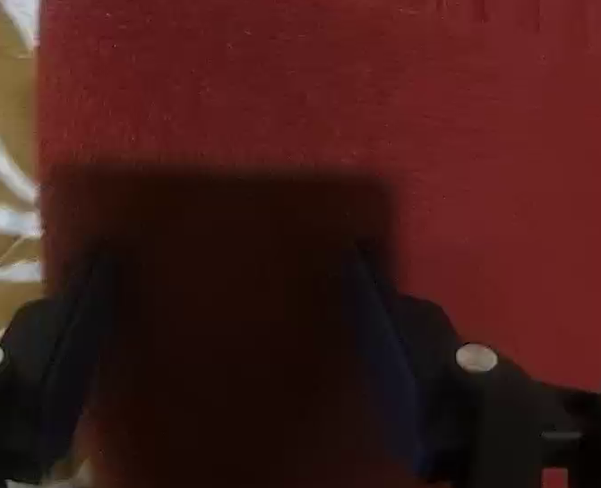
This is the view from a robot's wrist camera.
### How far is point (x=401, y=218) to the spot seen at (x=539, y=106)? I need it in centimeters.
6.5

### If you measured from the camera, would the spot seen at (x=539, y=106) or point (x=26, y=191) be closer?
point (x=26, y=191)

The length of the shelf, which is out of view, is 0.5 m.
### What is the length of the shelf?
0.5 m

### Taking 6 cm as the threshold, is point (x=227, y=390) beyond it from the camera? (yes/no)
yes

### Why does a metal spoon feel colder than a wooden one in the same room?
Metal conducts heat away from your hand faster than wood does.

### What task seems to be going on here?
A gripper seems to be working over a red surface, but the exact task isn't clear.

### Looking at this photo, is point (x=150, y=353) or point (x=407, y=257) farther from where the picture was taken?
point (x=407, y=257)

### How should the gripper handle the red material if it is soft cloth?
Pinch it gently near an edge and lift slowly so it doesn't snag or stretch.

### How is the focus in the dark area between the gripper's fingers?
Blurry, with soft edges

